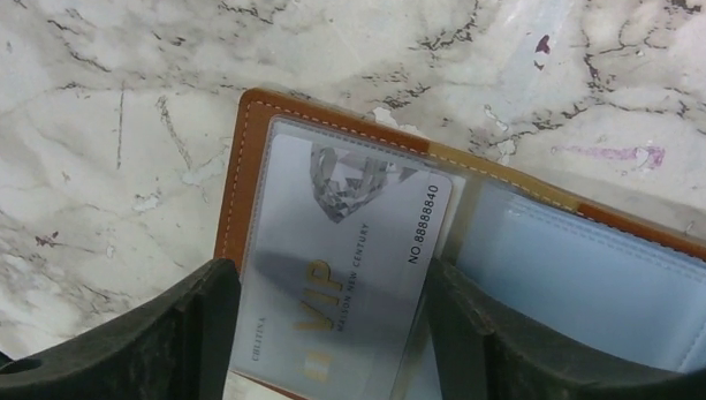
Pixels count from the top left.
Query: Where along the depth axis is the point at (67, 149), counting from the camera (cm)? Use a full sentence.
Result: The distance between the camera and the point at (67, 149) comes out to 18.7 centimetres.
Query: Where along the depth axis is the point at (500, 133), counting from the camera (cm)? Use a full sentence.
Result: The distance between the camera and the point at (500, 133) comes out to 13.6 centimetres.
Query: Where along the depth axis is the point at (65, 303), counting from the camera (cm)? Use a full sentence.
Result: The distance between the camera and the point at (65, 303) comes out to 21.2 centimetres.
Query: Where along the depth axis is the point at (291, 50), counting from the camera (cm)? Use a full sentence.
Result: The distance between the camera and the point at (291, 50) comes out to 14.8 centimetres.
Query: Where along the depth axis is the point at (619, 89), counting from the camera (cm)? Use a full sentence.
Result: The distance between the camera and the point at (619, 89) comes out to 12.4 centimetres.
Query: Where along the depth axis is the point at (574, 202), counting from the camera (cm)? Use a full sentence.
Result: The distance between the camera and the point at (574, 202) comes out to 12.9 centimetres.
